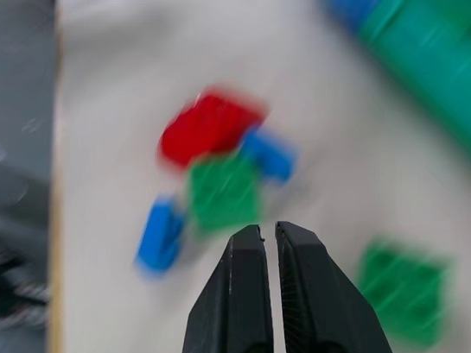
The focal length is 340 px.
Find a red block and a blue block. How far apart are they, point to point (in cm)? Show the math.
Red block: at (211, 125), depth: about 18.4 cm
Blue block: at (275, 157), depth: about 17.7 cm
Gap in the image plane: about 3.8 cm
Depth gap = 18.4 - 17.7 = 0.7 cm
Straight-line distance = sqrt(gap in the image plane^2 + depth gap^2) = sqrt(3.8^2 + 0.7^2) = 3.9 cm
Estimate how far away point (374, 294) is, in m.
0.136
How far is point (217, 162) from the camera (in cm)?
16.8
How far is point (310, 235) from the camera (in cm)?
8.6
